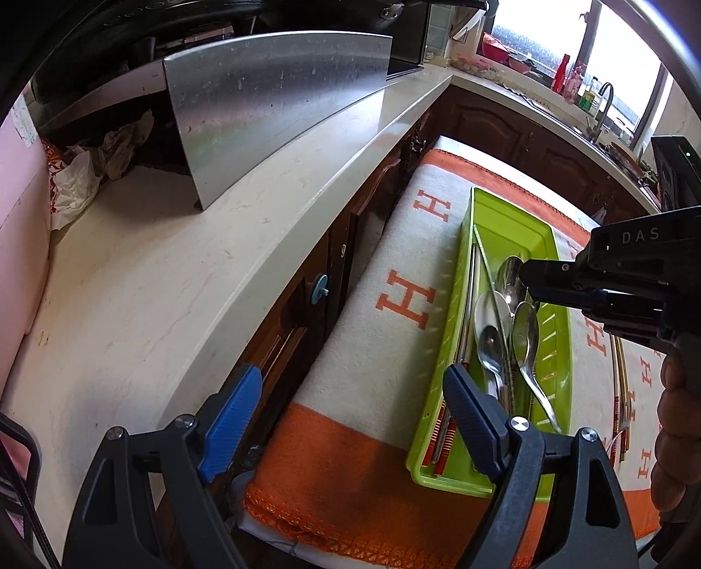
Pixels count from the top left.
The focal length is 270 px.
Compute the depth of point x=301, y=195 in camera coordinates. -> 14.2 cm
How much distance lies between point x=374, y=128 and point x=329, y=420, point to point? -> 24.3 cm
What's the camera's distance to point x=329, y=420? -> 17.0 cm
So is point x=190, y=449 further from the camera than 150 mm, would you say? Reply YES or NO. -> NO
